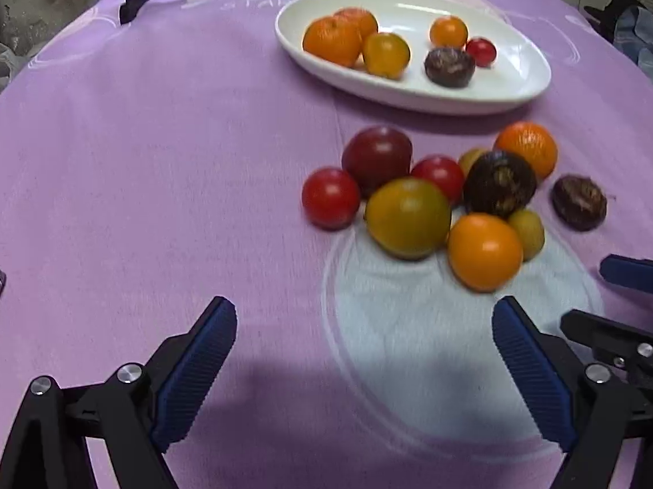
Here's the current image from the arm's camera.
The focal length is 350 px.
**The big orange at x=525, y=140 would fall on which page of a book spread, left or right, if the image is printed mirrored?**
Left

**Sweeping your eyes right to left across the picture, which one do you see second, the red cherry tomato at x=332, y=199 or the orange tomato at x=484, y=247?**
The red cherry tomato

**In a mirror-image copy of this photo, is the red cherry tomato at x=332, y=199 to the left or right of the big orange at x=525, y=140?**
Right

